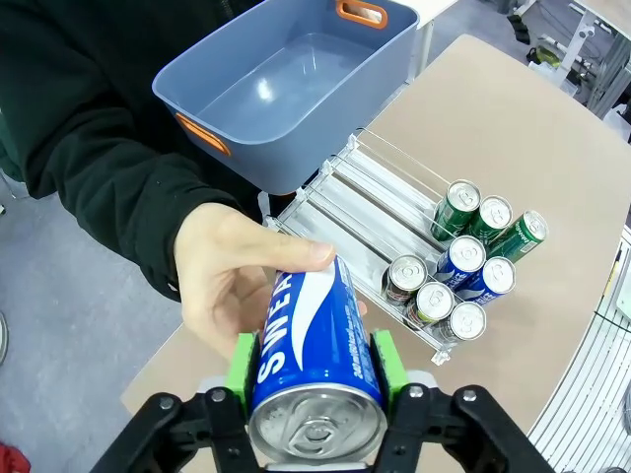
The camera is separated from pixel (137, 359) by 142 cm.
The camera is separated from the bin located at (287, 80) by 44 cm.
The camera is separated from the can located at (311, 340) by 12 cm.
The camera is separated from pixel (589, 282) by 55 cm.
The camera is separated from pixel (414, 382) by 12 cm.
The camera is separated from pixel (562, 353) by 51 cm.
